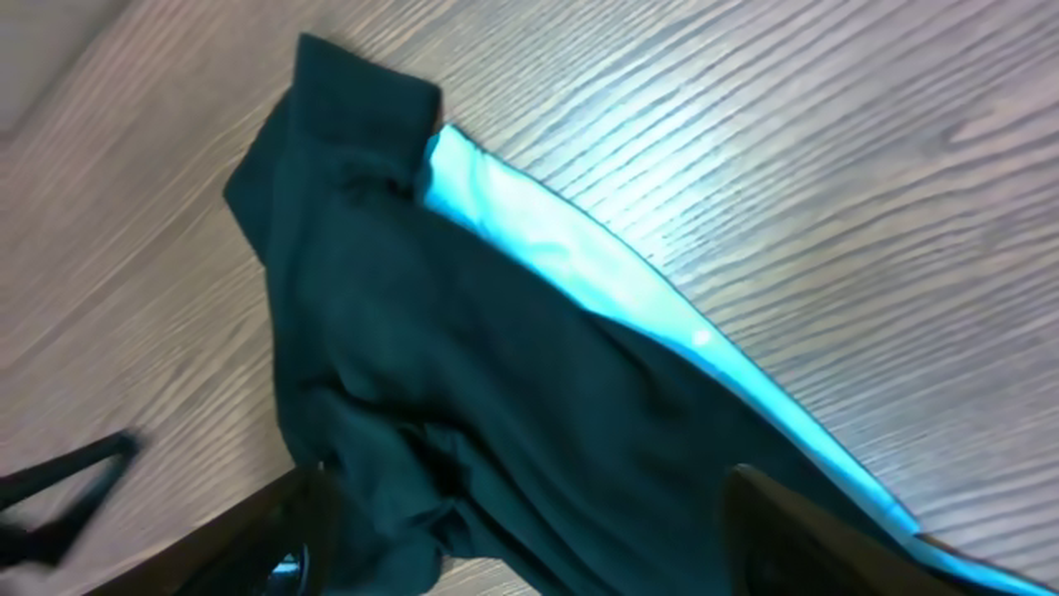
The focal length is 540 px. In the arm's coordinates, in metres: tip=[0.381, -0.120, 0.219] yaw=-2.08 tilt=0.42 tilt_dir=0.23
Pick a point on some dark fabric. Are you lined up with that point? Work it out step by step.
Dark fabric: at (527, 441)
Spot straight below the gripper: (640, 311)
Offset right in the image ≈ -0.064 m
Offset up in the image ≈ -0.082 m
Image right, in the arm's axes = (cos(yaw), sin(yaw)) = (cos(-2.08), sin(-2.08)) = (-0.487, -0.873)
Image up, in the arm's axes = (-sin(yaw), cos(yaw)) = (0.873, -0.487)
Move = offset right * image right + offset up * image up = -0.064 * (-0.487, -0.873) + (-0.082) * (0.873, -0.487) = (-0.040, 0.096) m
New position = tip + move = (0.381, -0.120) + (-0.040, 0.096) = (0.341, -0.024) m
Distance to move = sqrt((-0.040)^2 + 0.096^2) = 0.104 m
Lined up (within 0.02 m)? 0.104 >= 0.02, so no
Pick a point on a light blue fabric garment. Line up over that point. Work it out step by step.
Light blue fabric garment: at (483, 192)
Spot straight below the gripper: (640, 311)
Offset right in the image ≈ -0.098 m
Offset up in the image ≈ 0.069 m
Image right, in the arm's axes = (cos(yaw), sin(yaw)) = (cos(-2.08), sin(-2.08)) = (-0.487, -0.873)
Image up, in the arm's axes = (-sin(yaw), cos(yaw)) = (0.873, -0.487)
Move = offset right * image right + offset up * image up = -0.098 * (-0.487, -0.873) + 0.069 * (0.873, -0.487) = (0.108, 0.052) m
New position = tip + move = (0.381, -0.120) + (0.108, 0.052) = (0.489, -0.068) m
Distance to move = sqrt(0.108^2 + 0.052^2) = 0.120 m
Lined up before moving (within 0.02 m)? 0.120 >= 0.02, so no
